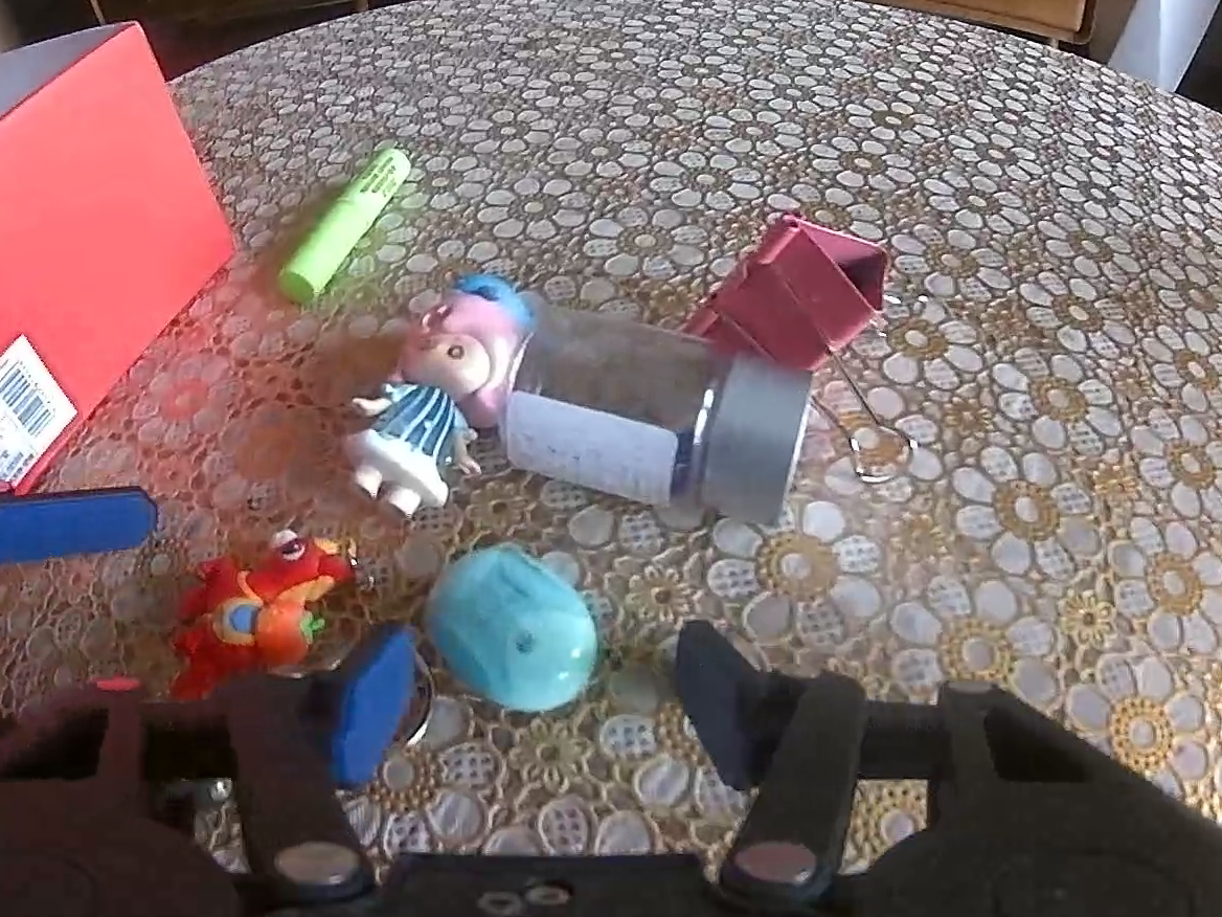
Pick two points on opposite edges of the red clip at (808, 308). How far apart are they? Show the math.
True span ≈ 3.3 cm
Opposite edges: (746, 255), (849, 344)
Span in the image = √((849 - 746)² + (344 - 255)²) = 136 px
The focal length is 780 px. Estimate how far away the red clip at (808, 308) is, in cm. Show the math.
Distance from the camera = focal length × true span / span in the image = 780 × 3.3 / 136 = 18.9 cm
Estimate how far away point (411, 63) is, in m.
0.40
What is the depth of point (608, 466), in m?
0.17
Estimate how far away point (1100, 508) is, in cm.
17.4
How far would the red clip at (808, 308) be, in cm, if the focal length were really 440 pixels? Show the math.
Distance from the camera = focal length × true span / span in the image = 440 × 3.3 / 136 = 10.7 cm
